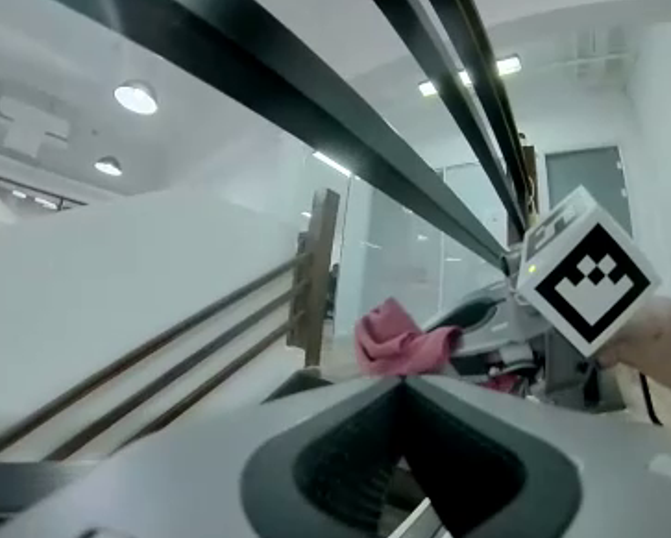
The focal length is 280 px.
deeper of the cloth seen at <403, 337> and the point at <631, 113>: the point at <631, 113>
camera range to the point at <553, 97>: 7.3 ft
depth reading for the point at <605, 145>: 6.0 ft
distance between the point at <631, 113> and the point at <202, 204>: 12.9 ft
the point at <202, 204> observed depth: 4.6 ft
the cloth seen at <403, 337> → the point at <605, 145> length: 11.1 ft
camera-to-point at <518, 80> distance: 8.2 ft
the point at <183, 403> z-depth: 4.1 ft
